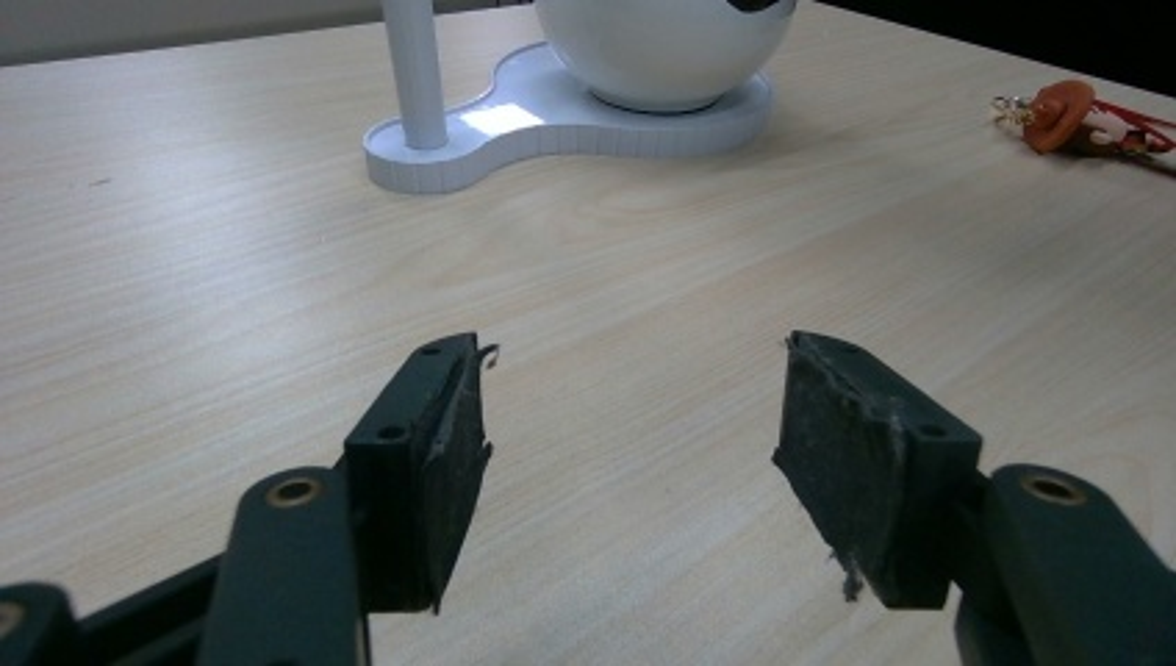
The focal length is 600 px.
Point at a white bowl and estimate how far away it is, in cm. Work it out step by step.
Pixel: (658, 54)
Edge pixels: (558, 56), (766, 56)
Size in the image = 766 - 558 = 208 px
True size ≈ 10.2 cm
Depth = focal length × true size / size in the image = 600 × 10.2 / 208 = 29.4 cm
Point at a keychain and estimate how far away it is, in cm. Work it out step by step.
Pixel: (1066, 120)
Edge pixels: (1081, 154), (1091, 88)
Size in the image = √((1091 - 1081)² + (154 - 88)²) = 67 px
True size ≈ 3.5 cm
Depth = focal length × true size / size in the image = 600 × 3.5 / 67 = 31.3 cm
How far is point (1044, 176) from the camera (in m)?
0.312
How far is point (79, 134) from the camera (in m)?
0.303
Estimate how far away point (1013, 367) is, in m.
0.199
